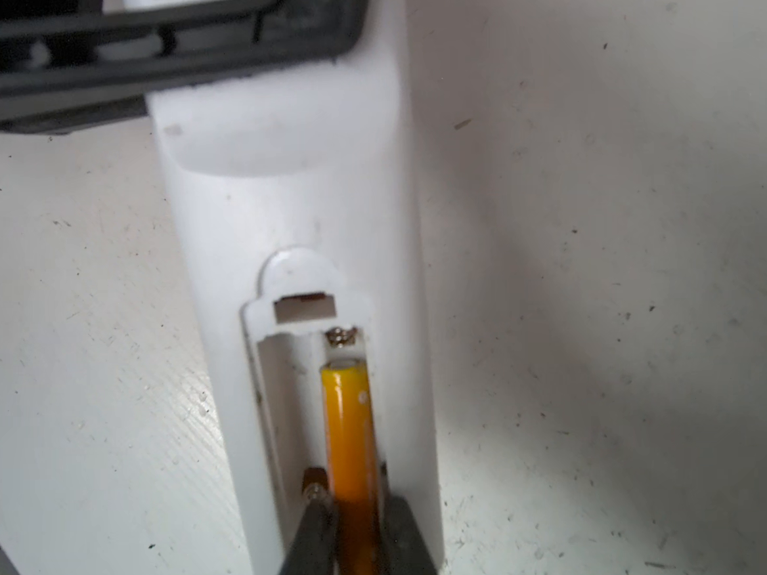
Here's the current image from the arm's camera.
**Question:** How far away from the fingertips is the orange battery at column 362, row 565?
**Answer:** 0.8 cm

